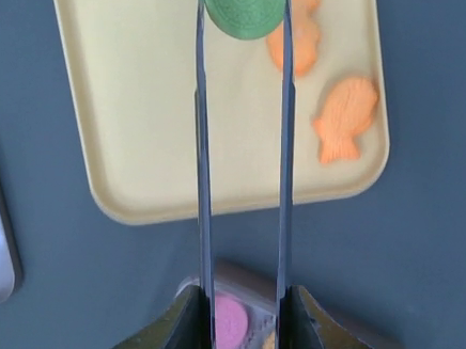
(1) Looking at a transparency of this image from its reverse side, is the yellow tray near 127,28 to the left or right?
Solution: Right.
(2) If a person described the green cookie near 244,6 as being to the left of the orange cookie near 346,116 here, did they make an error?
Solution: No.
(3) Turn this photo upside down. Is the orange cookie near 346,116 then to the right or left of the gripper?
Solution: Left.
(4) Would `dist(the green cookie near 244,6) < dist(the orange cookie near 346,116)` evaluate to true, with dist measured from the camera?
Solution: Yes.
